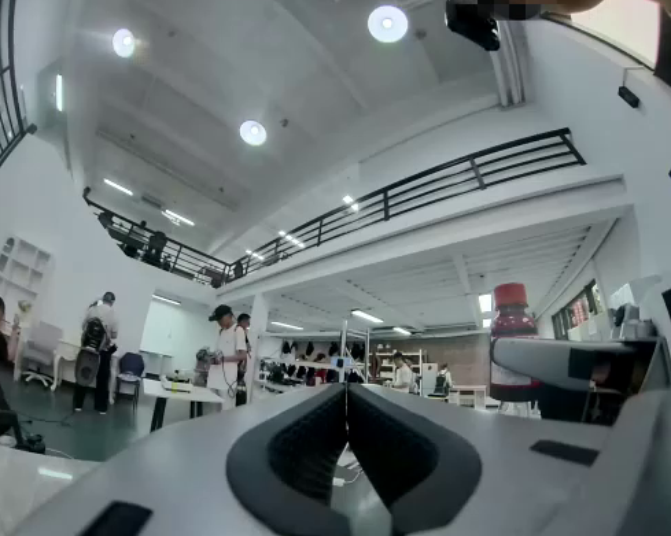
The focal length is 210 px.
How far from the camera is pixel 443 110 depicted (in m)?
2.89

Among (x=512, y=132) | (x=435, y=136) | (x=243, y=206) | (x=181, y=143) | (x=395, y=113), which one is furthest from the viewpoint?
(x=243, y=206)

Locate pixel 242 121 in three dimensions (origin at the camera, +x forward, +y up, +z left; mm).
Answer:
(4048, 3355, 2118)

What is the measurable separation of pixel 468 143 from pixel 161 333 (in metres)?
7.87

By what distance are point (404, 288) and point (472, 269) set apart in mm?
1255

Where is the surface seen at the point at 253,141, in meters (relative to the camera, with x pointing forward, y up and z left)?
(3.505, 2.383, 1.544)

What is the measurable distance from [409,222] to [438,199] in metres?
0.66

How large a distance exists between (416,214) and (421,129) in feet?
7.36

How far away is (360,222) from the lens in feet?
11.10

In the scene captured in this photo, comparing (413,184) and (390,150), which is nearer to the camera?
(413,184)

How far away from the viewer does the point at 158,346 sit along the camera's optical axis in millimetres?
4384

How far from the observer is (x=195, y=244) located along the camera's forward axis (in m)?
8.28

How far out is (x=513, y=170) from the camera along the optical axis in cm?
197.1

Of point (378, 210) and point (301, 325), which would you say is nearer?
point (378, 210)

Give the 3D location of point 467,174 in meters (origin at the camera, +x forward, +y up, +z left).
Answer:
(2.313, 1.238, -1.680)

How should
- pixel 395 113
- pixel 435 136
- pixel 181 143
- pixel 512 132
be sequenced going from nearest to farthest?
pixel 512 132 → pixel 435 136 → pixel 395 113 → pixel 181 143

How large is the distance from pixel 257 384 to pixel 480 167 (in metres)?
4.85

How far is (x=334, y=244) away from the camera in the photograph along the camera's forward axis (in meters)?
2.85

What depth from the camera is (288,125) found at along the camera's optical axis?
4183 millimetres

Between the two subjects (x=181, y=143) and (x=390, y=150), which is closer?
(x=390, y=150)

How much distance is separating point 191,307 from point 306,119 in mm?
5729

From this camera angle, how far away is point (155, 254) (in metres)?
4.36

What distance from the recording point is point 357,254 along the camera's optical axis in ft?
8.63
